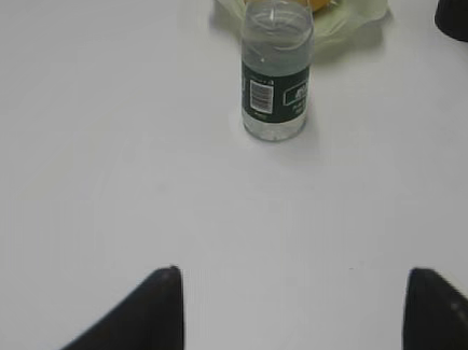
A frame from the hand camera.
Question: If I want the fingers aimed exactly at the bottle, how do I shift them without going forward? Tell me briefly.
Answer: Needs 0.6 cm left and 3.4 cm up to point at the bottle.

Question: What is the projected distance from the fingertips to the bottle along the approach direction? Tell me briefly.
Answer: 30.0 cm or so.

